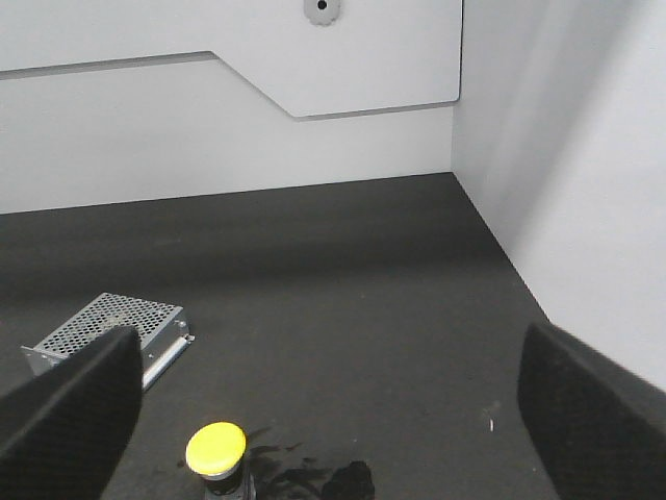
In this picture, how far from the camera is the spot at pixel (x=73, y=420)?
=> about 9.0 cm
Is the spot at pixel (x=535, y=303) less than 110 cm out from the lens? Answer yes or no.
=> yes
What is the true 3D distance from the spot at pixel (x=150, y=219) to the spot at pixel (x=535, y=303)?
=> about 59.1 cm
